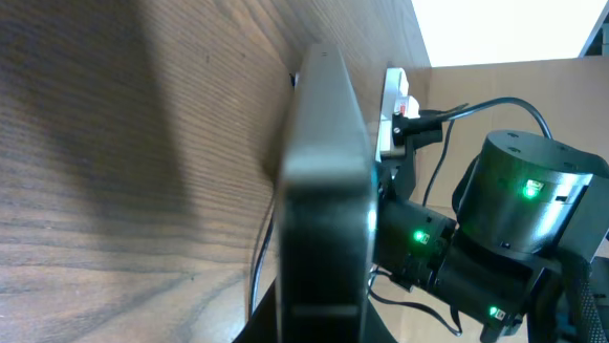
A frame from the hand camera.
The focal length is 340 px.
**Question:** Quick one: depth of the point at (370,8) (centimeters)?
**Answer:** 49.4

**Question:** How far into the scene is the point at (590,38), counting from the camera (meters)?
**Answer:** 0.762

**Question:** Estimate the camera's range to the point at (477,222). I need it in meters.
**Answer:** 0.186

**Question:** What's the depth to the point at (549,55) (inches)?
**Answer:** 33.6

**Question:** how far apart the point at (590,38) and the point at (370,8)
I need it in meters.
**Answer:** 0.635

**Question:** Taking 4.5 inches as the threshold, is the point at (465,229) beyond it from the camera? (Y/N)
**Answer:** Y

